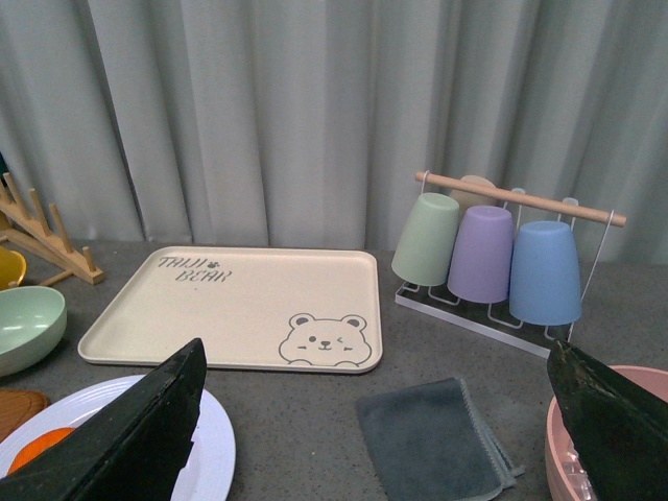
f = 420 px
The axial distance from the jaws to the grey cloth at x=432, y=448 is 0.172 m.
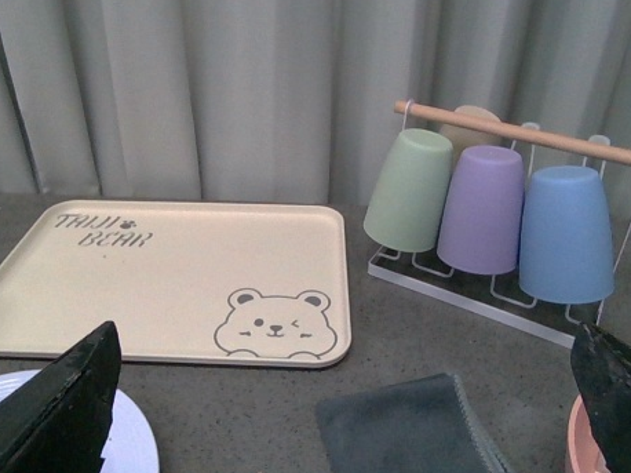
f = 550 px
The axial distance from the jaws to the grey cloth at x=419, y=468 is 0.171 m.
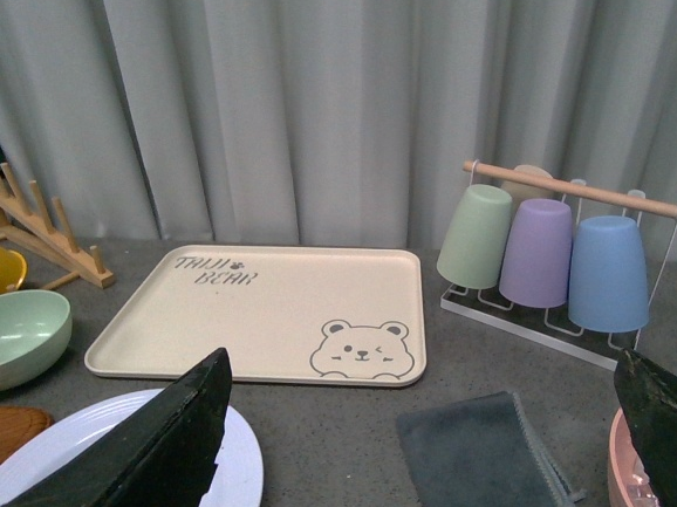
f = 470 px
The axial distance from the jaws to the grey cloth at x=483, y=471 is 0.172 m.
